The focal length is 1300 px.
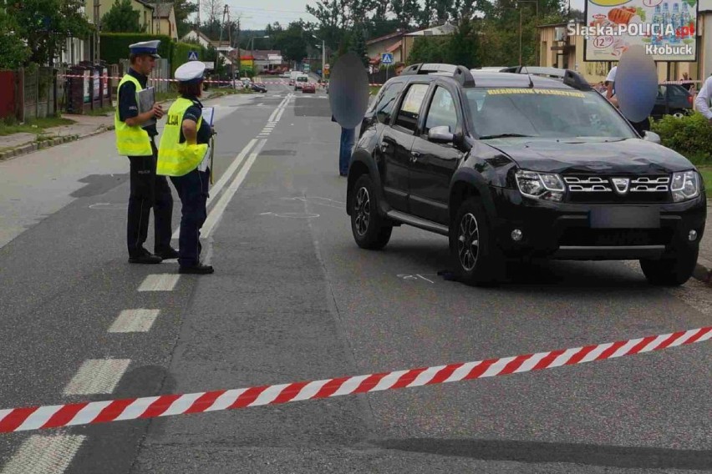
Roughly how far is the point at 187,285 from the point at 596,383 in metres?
4.03

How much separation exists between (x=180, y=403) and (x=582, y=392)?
1.95 metres

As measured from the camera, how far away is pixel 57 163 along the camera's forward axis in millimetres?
23781

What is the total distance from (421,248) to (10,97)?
24.4m

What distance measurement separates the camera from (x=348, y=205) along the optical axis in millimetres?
12555

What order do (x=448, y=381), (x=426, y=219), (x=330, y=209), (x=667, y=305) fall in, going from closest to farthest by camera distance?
(x=448, y=381), (x=667, y=305), (x=426, y=219), (x=330, y=209)

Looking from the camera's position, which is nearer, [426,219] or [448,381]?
[448,381]

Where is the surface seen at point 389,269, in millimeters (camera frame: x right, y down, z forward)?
(273, 273, 10773)

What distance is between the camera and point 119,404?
5965 mm

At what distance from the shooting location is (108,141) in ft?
102

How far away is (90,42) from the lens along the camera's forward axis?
74750 millimetres

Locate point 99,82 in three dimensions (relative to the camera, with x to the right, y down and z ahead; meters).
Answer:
(-9.13, -5.52, 46.38)

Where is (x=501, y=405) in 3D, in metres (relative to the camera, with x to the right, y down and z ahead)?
(0.68, 0.78, 6.06)

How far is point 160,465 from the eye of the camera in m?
5.04

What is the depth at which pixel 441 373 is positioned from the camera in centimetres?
675

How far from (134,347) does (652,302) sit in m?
3.83

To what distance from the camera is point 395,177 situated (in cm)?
1141

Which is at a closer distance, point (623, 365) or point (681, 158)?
point (623, 365)

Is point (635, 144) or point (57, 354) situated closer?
point (57, 354)

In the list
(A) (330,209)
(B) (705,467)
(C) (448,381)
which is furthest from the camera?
(A) (330,209)

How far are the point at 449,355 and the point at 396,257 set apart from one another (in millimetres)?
4392

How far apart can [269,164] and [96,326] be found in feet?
51.8

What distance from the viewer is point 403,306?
29.1 ft
